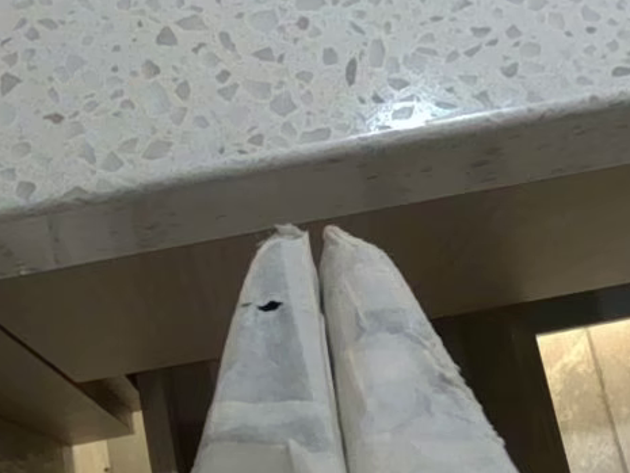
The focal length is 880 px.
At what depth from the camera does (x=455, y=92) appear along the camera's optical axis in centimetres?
16.0

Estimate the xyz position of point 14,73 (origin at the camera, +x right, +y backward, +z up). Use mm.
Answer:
(-55, -155, 29)

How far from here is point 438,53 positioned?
0.162 m

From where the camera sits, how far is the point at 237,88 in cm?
15.7

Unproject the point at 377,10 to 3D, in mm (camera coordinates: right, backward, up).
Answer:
(10, -164, 40)

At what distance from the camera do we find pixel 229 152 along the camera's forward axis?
6.02 inches

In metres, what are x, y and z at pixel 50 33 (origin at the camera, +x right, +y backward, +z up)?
(-0.049, -0.158, 0.037)

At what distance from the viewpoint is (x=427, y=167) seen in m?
0.166

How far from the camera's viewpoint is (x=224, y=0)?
162mm

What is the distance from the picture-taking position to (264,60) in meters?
0.159

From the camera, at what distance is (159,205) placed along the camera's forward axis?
15.7 centimetres

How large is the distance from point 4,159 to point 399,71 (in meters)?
0.071

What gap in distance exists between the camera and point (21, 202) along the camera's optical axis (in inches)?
5.84
